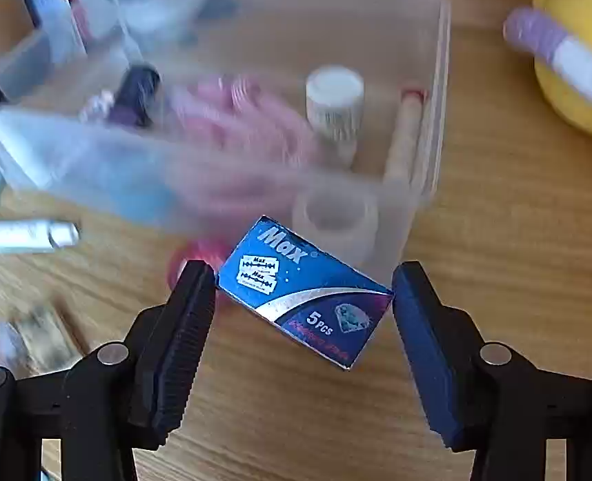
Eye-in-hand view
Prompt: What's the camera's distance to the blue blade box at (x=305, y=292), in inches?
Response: 4.7

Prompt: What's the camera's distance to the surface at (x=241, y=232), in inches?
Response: 7.5

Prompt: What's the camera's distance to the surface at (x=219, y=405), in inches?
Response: 6.6

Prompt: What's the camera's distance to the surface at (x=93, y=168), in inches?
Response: 7.4

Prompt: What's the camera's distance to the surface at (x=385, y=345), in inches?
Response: 7.0

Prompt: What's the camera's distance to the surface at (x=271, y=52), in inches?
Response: 11.0

